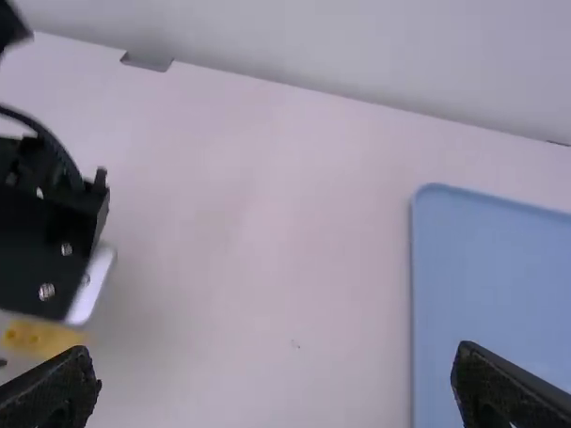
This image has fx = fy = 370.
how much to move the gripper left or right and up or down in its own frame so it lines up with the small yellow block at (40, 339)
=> Shift 6.5 inches to the left and 4.3 inches down.
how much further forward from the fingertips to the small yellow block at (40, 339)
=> The small yellow block at (40, 339): 5.0 inches.
